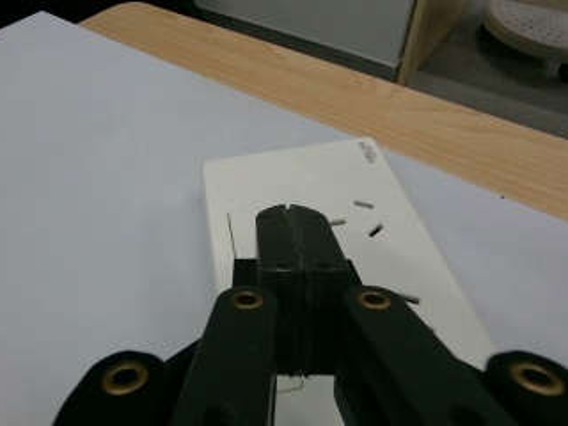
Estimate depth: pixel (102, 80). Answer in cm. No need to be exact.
27 cm
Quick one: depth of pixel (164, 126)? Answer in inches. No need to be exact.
9 in
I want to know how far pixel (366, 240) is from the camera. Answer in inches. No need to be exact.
6 in
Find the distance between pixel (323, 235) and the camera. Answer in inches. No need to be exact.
4 in
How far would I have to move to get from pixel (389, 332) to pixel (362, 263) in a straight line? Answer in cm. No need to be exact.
8 cm
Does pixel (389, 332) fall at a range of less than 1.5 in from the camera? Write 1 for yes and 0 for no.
0
